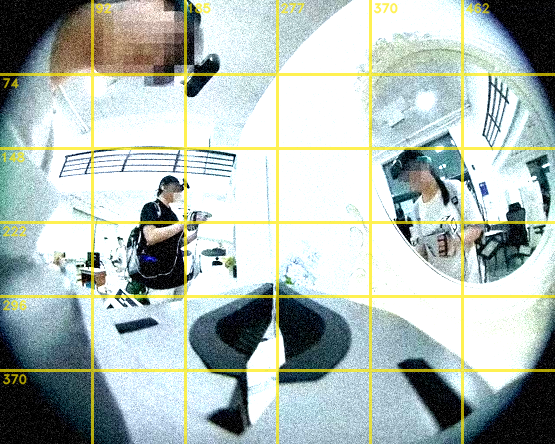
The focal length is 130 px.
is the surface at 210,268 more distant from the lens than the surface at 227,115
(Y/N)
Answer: N
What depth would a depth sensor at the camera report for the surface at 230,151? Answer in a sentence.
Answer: The distance from the camera to the surface at 230,151 is 3.77 meters.
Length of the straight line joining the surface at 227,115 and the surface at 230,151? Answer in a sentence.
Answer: distance from the surface at 227,115 to the surface at 230,151 is roughly 1.33 meters
